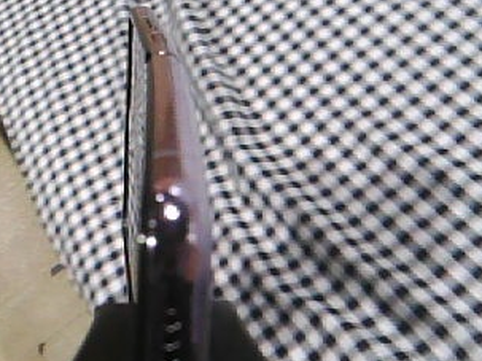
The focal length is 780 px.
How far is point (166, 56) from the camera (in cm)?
16.2
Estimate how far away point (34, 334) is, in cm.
143.9
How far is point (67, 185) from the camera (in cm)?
87.9
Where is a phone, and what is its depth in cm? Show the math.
Pixel: (169, 218)
Opposite edges: (129, 290), (210, 290)
Apparent span = 210 - 129 = 81 px
Real span ≈ 1.2 cm
Depth = focal length · real span / apparent span = 780 · 1.2 / 81 = 11.6 cm
